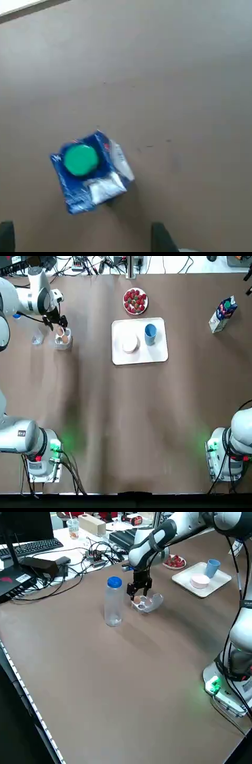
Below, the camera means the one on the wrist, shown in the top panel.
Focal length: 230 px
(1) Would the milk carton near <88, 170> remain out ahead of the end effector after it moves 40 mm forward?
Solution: Yes.
